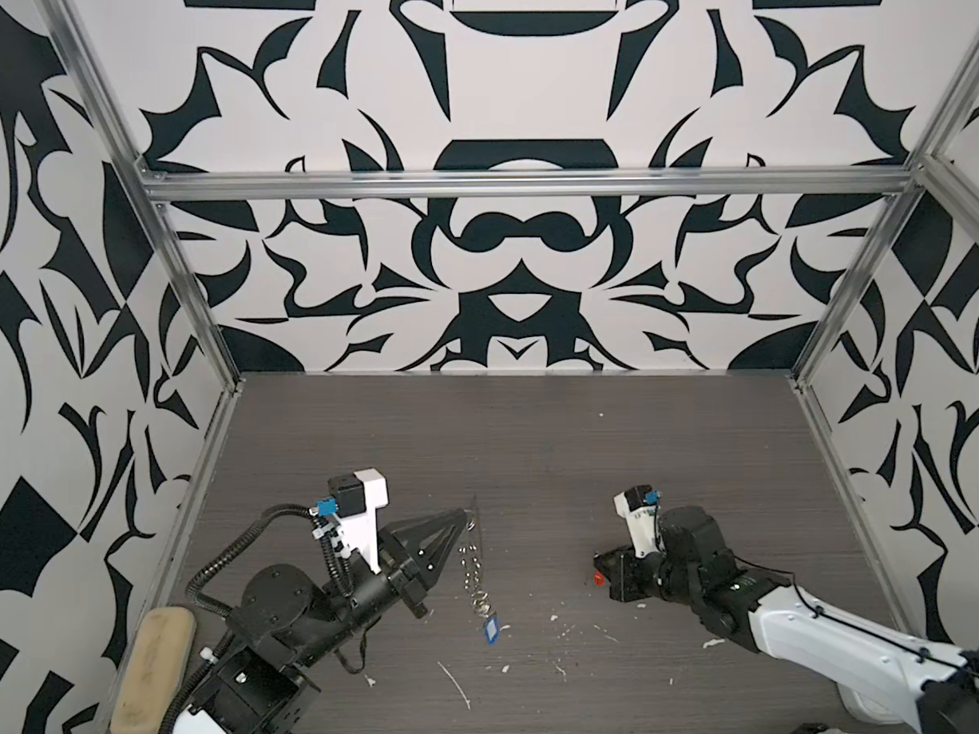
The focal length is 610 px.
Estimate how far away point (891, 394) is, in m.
1.01
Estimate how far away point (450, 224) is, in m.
1.03
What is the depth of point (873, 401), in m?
1.06
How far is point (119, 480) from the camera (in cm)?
92.2
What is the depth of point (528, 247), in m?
1.06
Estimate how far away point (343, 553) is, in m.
0.56
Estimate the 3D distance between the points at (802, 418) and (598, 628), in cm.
63.4
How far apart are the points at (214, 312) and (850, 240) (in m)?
1.16
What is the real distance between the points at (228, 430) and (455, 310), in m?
0.50
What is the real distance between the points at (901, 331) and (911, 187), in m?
0.22
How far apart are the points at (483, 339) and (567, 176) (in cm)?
36.4
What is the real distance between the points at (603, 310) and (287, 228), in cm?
58.8
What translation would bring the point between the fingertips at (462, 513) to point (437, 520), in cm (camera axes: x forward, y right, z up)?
-2.2, -2.4, -0.4
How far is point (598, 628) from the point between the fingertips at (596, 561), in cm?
10.7
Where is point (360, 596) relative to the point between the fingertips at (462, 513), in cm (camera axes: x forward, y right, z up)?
-6.4, -9.2, -6.8
